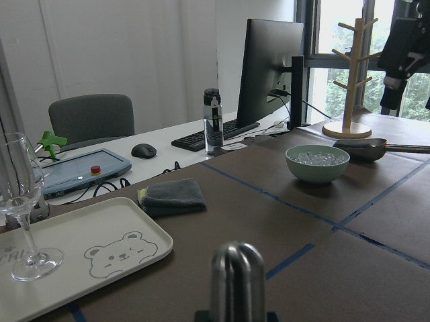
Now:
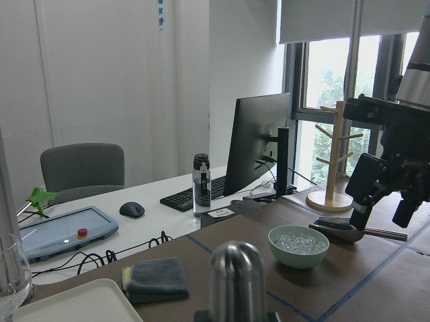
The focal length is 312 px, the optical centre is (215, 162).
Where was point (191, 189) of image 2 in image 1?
[202, 131]
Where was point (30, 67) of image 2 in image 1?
[29, 21]
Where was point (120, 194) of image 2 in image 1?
[131, 140]
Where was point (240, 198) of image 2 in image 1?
[253, 135]
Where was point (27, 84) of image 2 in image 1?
[29, 39]
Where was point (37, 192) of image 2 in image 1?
[47, 135]
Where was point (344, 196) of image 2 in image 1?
[361, 125]
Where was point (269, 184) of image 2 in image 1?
[282, 124]
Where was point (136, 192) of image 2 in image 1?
[146, 137]
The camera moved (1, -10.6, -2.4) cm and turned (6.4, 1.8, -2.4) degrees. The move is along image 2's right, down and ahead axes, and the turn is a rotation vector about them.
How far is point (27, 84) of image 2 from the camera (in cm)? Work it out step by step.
Match in image 1: (29, 39)
Lens distortion: small
Without the rotation = (29, 39) rotated by (-6.4, -1.8, 2.4) degrees = (27, 68)
Disparity in y = 68 - 84 = -16 px
Pixels from centre = 68 - 162 = -94 px
Depth = (focal length * move down - pixels from centre * move ahead) / disparity = (312 * (-10.6) - (-94) * (-2.4)) / (-16) = (-3307.2 - 225.6) / (-16) = -3532.8 / (-16) = 220.8 cm
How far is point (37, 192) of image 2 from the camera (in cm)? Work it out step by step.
Match in image 1: (47, 135)
Lens distortion: small
Without the rotation = (47, 135) rotated by (-6.4, -1.8, 2.4) degrees = (36, 162)
Disparity in y = 162 - 192 = -30 px
Pixels from centre = 162 - 162 = 0 px
Depth = (focal length * move down - pixels from centre * move ahead) / disparity = (312 * (-10.6) - 0 * (-2.4)) / (-30) = (-3307.2 - 0) / (-30) = -3307.2 / (-30) = 110.2 cm
